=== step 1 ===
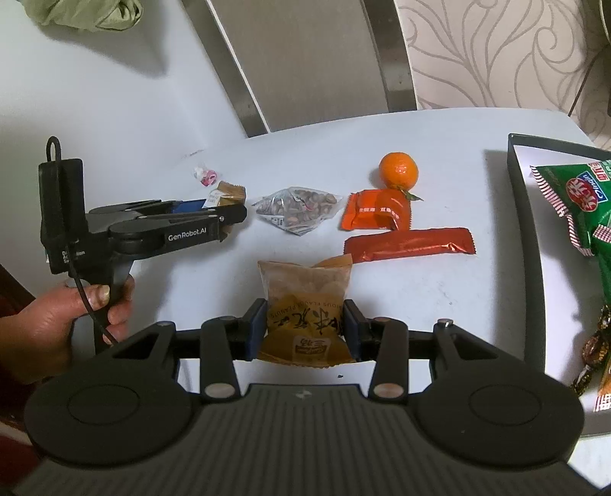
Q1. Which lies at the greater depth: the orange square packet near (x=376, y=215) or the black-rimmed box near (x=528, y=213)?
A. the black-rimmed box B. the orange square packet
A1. B. the orange square packet

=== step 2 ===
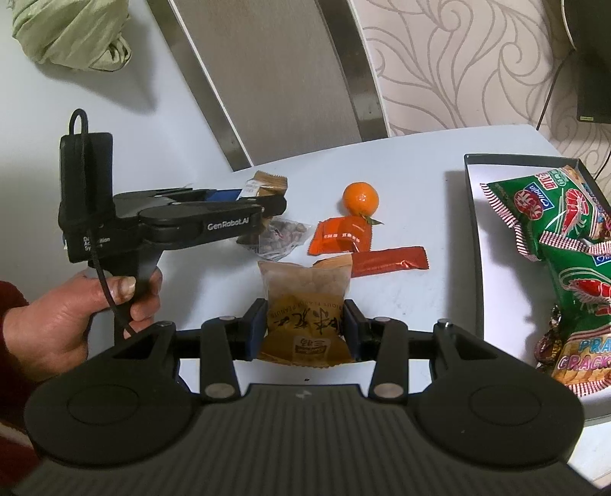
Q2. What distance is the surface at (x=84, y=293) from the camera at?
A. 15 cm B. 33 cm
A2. A. 15 cm

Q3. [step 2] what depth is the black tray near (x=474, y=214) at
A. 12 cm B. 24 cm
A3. B. 24 cm

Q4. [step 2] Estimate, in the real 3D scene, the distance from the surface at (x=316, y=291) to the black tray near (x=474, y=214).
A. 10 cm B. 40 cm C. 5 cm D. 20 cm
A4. D. 20 cm

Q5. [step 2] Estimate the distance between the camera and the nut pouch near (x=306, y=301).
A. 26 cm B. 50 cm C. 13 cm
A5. C. 13 cm

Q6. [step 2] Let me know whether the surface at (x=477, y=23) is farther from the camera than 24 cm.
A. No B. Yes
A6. B. Yes

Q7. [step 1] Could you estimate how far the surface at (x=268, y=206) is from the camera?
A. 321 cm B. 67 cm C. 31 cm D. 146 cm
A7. C. 31 cm

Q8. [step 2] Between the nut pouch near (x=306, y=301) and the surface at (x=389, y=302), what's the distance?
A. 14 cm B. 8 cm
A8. A. 14 cm

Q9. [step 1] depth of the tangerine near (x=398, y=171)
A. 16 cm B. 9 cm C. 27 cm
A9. C. 27 cm

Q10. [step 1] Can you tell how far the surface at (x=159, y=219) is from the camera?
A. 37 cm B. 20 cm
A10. B. 20 cm

